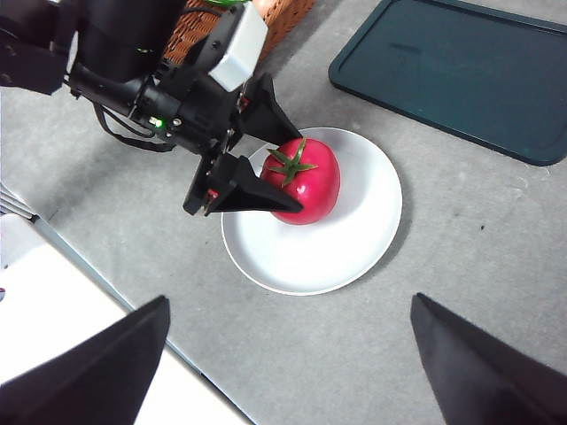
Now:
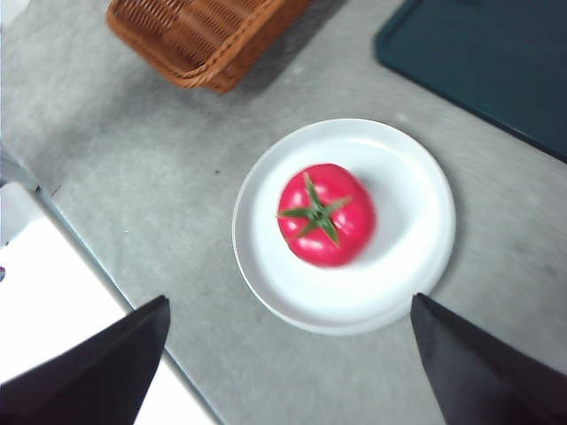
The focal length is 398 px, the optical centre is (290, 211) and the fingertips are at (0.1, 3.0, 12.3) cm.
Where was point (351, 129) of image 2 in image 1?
[316, 135]
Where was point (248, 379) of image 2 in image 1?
[242, 350]
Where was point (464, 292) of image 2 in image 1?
[416, 251]
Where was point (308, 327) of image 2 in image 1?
[293, 294]
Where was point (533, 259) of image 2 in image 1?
[467, 220]
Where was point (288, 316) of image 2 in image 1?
[275, 289]
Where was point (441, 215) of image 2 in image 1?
[390, 192]
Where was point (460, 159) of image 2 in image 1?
[404, 153]
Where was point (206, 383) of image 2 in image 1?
[205, 360]
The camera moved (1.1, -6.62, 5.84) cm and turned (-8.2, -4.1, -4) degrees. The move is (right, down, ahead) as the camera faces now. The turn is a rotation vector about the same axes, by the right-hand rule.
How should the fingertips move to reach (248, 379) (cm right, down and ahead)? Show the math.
In image 1: (242, 350)
Lens distortion: small
With the camera's turn undone = (242, 350) rotated by (8.2, 4.1, 4) degrees = (265, 286)
Parallax in y = 286 − 379 = -93 px
Pixels from centre = 286 − 211 = 75 px
Depth = (focal length × move down − pixels from centre × move ahead) ÷ parallax = (398 × (-6.62) − 75 × 5.84) ÷ (-93) = (-2634.76 − 438) ÷ (-93) = -3072.76 ÷ (-93) = 33.0 cm
Right of the camera = (x − centre x) × depth ÷ focal length = (248 − 290) × 33.0 ÷ 398 = -3.5 cm
Down from the camera = (y − centre y) × depth ÷ focal length = (379 − 211) × 33.0 ÷ 398 = 13.9 cm
From the fingertips = (right, down, depth) − fingertips = (-3.5, 13.9, 33.0) − (0.1, 3.0, 12.3) = (-3.6, 10.9, 20.7) cm
Between the fingers? no
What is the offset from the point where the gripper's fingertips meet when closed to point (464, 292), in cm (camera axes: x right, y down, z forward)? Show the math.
In image 1: (416, 251)
Lens distortion: small
With the camera's turn undone = (416, 251) rotated by (8.2, 4.1, 4) degrees = (446, 204)
Parallax in y = 204 − 292 = -88 px
Pixels from centre = 204 − 211 = -7 px
Depth = (focal length × move down − pixels from centre × move ahead) ÷ parallax = (398 × (-6.62) − (-7) × 5.84) ÷ (-88) = (-2634.76 − (-40.88)) ÷ (-88) = -2593.88 ÷ (-88) = 29.5 cm
Right of the camera = (x − centre x) × depth ÷ focal length = (464 − 290) × 29.5 ÷ 398 = 12.9 cm
Down from the camera = (y − centre y) × depth ÷ focal length = (292 − 211) × 29.5 ÷ 398 = 6.0 cm
From the fingertips = (right, down, depth) − fingertips = (12.9, 6.0, 29.5) − (0.1, 3.0, 12.3) = (12.8, 3.0, 17.2) cm
Between the fingers? no
